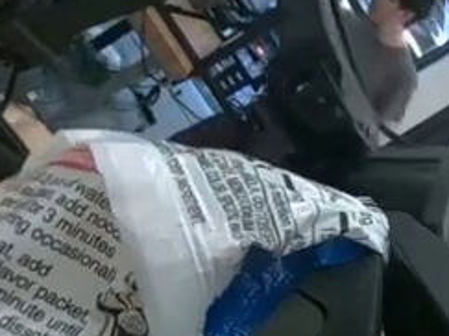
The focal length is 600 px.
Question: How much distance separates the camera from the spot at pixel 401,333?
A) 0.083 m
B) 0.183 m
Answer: A

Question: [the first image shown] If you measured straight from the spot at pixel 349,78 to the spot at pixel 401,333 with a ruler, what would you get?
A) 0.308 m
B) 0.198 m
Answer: A

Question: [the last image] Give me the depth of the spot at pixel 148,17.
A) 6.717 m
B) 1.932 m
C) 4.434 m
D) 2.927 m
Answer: B

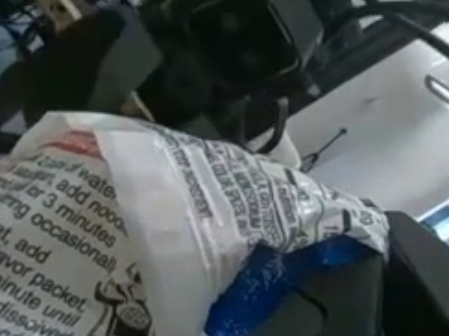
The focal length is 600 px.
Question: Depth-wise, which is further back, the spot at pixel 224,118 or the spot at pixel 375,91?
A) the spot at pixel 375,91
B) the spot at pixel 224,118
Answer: A

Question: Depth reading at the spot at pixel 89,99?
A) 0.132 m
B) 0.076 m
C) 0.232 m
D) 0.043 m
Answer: C

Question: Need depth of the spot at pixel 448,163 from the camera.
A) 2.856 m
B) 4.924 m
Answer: B

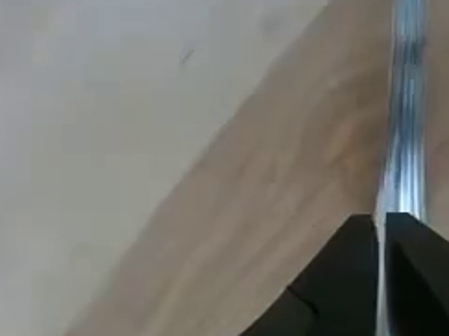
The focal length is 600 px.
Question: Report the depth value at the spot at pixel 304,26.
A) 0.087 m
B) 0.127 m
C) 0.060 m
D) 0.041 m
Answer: B

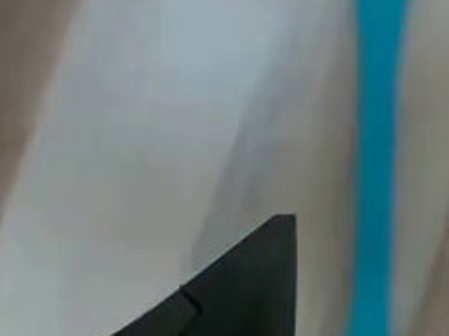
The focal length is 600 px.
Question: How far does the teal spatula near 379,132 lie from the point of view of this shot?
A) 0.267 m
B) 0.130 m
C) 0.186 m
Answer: B

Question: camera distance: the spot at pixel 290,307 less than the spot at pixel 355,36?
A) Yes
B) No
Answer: A

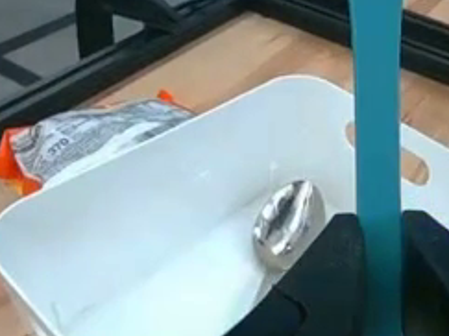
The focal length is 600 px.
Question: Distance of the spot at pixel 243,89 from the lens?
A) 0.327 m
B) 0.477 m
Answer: B

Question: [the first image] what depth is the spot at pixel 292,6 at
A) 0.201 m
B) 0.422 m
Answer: B

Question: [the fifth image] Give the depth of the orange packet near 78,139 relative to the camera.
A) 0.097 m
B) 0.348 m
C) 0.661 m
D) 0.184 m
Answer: B

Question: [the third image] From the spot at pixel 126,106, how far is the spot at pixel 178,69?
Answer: 0.014 m

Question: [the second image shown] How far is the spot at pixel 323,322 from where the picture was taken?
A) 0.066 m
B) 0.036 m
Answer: A

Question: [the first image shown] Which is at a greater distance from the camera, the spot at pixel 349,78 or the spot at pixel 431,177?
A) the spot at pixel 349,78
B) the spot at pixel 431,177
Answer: A

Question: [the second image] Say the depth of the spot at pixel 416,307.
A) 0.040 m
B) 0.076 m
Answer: B

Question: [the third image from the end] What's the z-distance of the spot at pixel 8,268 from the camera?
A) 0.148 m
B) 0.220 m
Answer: A

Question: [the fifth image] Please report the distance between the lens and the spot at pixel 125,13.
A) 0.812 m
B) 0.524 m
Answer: B

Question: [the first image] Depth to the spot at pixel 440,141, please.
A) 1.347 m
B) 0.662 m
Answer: B

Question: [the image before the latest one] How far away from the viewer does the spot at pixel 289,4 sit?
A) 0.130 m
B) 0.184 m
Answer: A

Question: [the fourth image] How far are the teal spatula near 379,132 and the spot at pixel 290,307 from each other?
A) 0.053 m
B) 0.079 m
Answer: A

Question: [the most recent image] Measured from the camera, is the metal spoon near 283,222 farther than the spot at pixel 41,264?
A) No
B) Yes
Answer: B

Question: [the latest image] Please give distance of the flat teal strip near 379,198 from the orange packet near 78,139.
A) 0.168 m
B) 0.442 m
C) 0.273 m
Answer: C

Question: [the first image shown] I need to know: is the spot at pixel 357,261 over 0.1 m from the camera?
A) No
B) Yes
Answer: A

